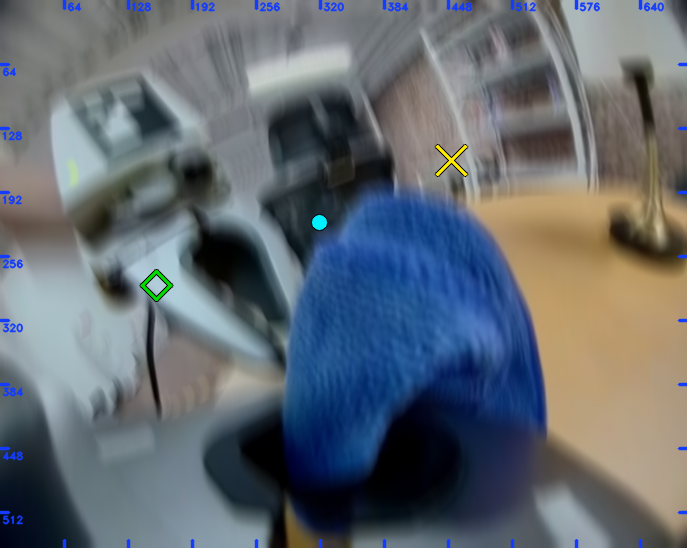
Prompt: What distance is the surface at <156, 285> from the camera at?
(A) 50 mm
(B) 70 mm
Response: B

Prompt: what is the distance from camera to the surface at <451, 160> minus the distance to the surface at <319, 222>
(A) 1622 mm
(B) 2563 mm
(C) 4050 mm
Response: A

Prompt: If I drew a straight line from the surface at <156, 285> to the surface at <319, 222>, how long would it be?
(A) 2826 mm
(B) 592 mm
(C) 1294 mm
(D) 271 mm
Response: B

